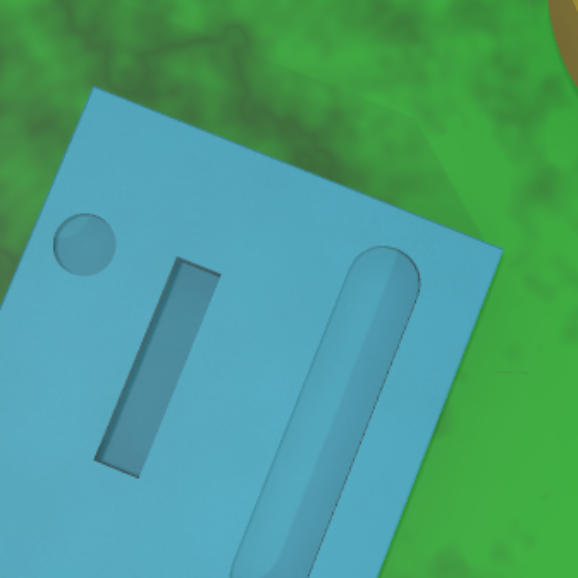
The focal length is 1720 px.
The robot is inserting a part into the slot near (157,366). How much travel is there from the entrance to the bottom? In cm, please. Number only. 1
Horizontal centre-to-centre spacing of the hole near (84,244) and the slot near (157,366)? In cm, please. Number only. 4
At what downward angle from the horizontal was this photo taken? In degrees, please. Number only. 85
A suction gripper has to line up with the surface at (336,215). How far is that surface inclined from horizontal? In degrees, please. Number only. 0
